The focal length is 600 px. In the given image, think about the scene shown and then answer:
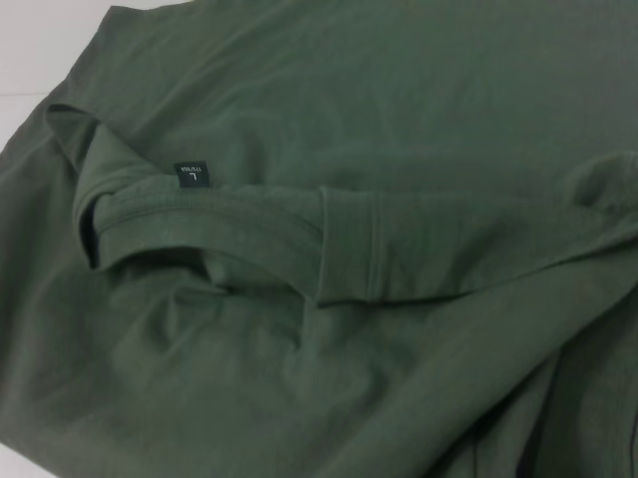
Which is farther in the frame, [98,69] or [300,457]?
[98,69]

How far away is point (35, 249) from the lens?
0.407 m

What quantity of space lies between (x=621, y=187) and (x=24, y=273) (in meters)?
0.352

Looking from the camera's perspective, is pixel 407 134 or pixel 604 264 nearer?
pixel 604 264

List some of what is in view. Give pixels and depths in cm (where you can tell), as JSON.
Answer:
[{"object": "label", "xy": [191, 172]}, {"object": "folded sleeve hem", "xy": [349, 244], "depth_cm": 30.5}]

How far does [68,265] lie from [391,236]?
21.3 centimetres

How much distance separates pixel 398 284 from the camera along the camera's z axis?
28.2cm

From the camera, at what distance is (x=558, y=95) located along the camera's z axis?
0.329m

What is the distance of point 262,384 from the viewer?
0.890ft

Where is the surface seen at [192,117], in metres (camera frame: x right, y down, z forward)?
(-0.098, -0.093, 0.449)

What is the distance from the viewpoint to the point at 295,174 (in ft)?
1.194

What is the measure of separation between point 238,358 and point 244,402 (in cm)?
2.5

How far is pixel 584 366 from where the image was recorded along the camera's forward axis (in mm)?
235

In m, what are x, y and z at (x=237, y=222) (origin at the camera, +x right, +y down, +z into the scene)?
(-0.048, -0.011, 0.334)

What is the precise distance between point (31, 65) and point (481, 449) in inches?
24.14

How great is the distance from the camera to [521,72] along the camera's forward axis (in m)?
0.352

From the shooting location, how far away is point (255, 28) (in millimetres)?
508
